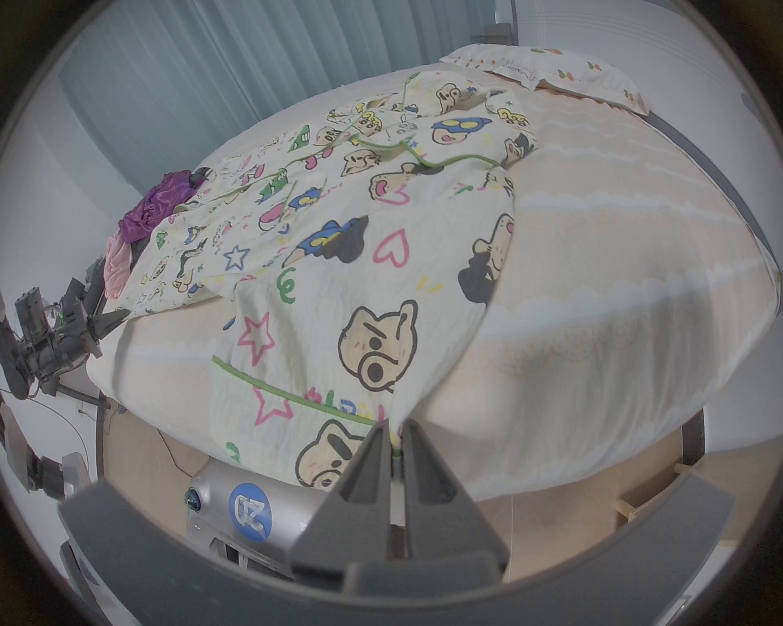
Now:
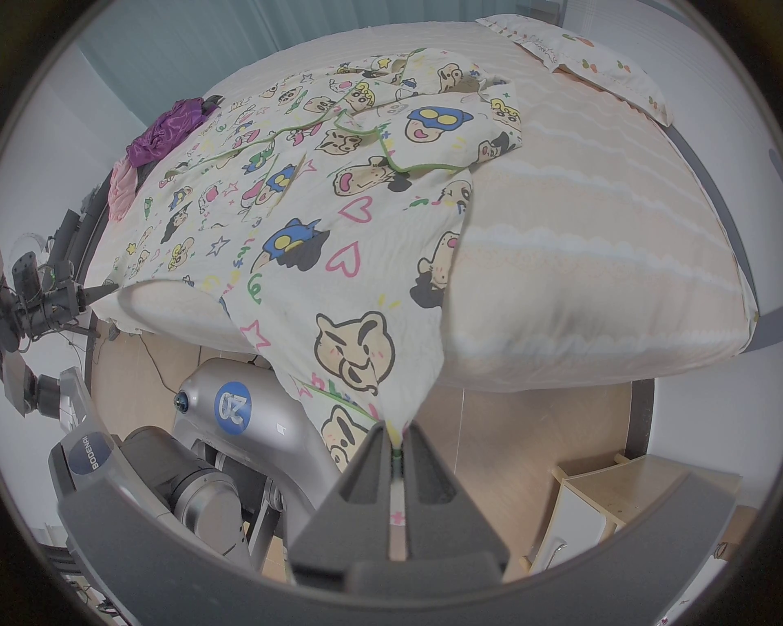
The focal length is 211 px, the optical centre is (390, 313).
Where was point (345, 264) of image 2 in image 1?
moved
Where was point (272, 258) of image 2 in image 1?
moved
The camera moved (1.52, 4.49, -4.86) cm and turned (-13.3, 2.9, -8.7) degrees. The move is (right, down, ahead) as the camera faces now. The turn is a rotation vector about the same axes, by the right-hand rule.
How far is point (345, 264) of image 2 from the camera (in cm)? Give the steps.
Same point in image 1: it moved, so can't triangulate
Depth by eye: about 10.8 cm
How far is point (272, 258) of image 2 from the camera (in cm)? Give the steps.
Same point in image 1: it moved, so can't triangulate
Depth by eye: about 12.5 cm
